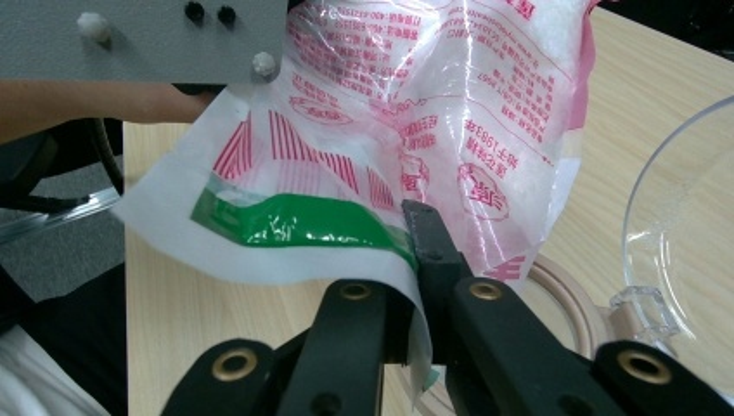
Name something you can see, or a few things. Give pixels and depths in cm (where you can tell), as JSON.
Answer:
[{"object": "table", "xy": [173, 304], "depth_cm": 27.1}, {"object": "green strip", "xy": [295, 224]}, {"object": "tan ring", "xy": [561, 290]}, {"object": "bag", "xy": [416, 111]}, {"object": "clear plastic bowl", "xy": [684, 215]}]

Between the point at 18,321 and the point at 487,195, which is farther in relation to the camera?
the point at 18,321

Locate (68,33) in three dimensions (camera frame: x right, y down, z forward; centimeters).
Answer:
(-6.0, -3.5, 7.5)

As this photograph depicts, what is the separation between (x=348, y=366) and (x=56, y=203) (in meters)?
1.667

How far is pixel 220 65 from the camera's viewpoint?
0.091 m

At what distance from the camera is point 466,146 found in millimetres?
136

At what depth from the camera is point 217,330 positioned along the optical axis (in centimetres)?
25.5

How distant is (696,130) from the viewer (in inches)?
4.43

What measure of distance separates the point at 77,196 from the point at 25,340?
1.307 m

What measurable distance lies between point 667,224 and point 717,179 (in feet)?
0.753

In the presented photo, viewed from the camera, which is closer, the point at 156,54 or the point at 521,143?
the point at 156,54

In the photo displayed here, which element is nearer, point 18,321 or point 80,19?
point 80,19

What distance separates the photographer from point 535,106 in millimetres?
139

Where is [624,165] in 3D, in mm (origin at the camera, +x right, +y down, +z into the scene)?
(211, -34, 306)

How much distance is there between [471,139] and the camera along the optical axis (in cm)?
13.6

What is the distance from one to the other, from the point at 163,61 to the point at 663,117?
0.407 m

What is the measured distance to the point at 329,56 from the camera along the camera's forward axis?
14.1 centimetres

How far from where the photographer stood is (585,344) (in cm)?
13.6
